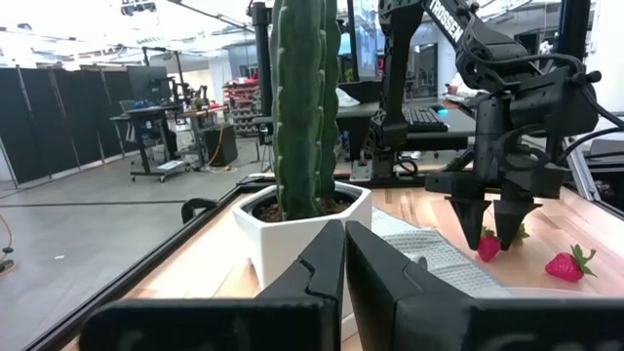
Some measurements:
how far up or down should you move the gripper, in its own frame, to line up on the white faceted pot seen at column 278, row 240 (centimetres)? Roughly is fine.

down: 10 centimetres

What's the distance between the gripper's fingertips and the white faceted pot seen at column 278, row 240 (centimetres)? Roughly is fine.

19 centimetres

